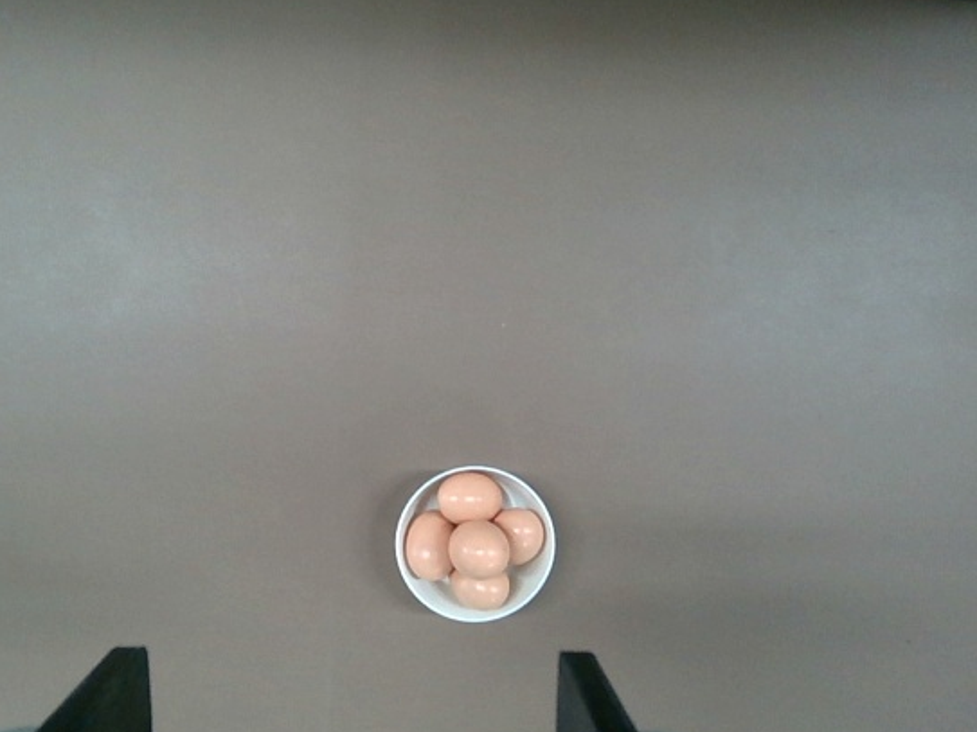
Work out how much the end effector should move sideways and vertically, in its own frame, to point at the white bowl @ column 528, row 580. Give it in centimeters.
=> right by 10.7 centimeters; down by 11.0 centimeters
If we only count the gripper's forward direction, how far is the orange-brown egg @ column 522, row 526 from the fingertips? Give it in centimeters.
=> 34.8 centimeters
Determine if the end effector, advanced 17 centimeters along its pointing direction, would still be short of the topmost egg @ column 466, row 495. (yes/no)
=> yes
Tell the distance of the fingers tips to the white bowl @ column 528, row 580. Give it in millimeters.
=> 387 millimeters
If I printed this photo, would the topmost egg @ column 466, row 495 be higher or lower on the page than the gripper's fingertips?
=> higher
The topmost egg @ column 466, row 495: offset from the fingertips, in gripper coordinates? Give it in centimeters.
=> right by 5.9 centimeters; down by 4.2 centimeters; forward by 34.7 centimeters
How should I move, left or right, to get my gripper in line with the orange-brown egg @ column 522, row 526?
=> right
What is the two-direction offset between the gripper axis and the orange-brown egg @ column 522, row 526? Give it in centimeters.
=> right by 10.1 centimeters; down by 6.5 centimeters
